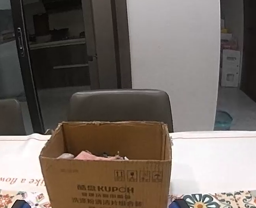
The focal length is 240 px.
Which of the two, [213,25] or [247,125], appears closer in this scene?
[213,25]

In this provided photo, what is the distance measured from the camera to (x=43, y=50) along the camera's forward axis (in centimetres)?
343.3

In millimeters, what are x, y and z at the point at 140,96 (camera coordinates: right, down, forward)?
(43, -26, 846)

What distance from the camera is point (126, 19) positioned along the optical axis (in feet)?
4.690

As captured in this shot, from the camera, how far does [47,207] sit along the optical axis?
471 millimetres

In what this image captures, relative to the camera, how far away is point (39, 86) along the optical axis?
3585 mm

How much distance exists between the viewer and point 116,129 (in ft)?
1.699

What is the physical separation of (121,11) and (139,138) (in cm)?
110.6

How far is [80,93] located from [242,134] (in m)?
0.589

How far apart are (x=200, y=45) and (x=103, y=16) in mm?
678

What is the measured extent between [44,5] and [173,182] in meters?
3.564

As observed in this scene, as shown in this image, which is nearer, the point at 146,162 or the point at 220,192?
the point at 146,162

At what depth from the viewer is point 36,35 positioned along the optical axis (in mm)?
3604

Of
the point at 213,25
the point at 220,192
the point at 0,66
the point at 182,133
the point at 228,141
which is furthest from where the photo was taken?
the point at 0,66

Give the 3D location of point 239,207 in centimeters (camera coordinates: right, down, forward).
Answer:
(24.9, 21.3, 45.0)

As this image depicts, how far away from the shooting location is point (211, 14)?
1391mm

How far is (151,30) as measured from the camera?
144.9cm
